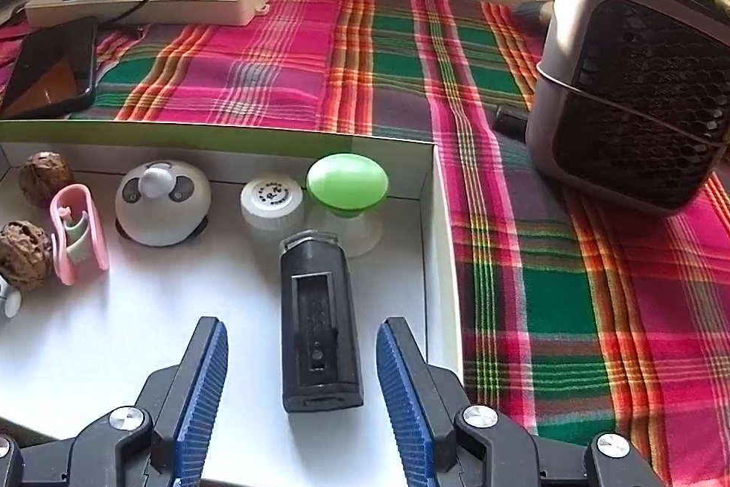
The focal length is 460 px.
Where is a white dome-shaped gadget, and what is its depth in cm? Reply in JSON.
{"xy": [162, 200], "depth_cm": 19.2}
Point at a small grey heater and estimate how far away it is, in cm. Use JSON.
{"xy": [646, 69], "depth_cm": 15.8}
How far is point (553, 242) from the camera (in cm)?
20.0
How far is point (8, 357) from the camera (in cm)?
15.6
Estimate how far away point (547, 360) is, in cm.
15.8
